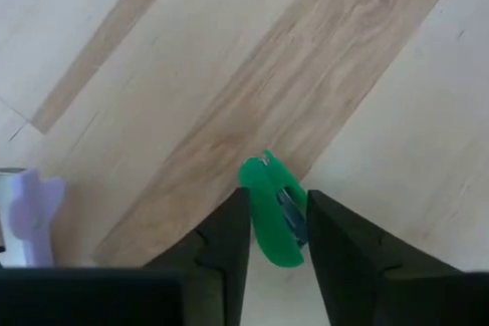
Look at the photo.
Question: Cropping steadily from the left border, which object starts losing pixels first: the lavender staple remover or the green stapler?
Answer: the lavender staple remover

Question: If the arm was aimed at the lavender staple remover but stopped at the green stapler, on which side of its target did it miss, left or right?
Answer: right

